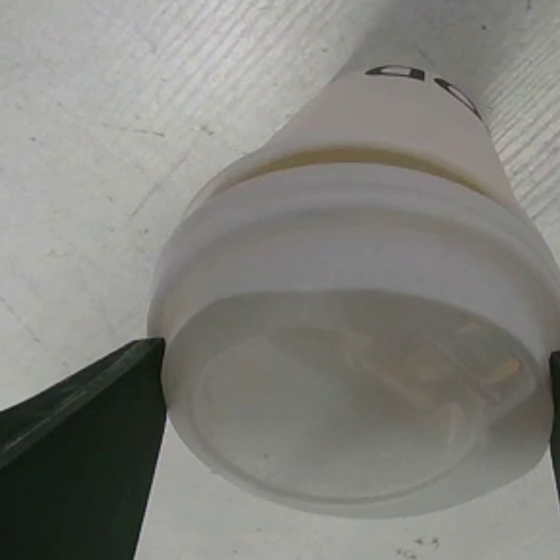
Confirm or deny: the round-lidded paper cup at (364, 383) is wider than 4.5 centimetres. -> yes
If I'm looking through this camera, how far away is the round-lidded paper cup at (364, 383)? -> approximately 5.5 inches
